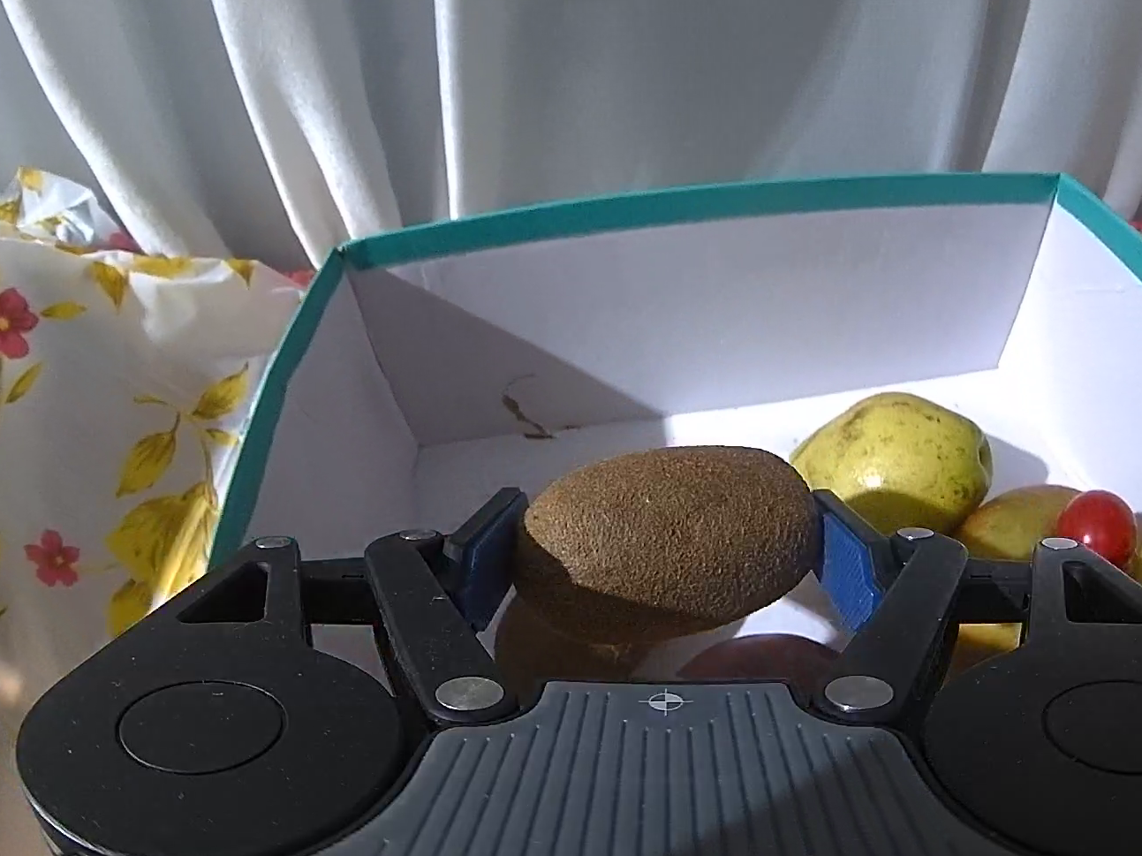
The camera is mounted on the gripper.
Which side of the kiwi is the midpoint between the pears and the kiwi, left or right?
Right
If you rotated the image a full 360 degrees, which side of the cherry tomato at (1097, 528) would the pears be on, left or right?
Left
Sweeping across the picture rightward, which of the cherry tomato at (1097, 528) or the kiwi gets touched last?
The cherry tomato
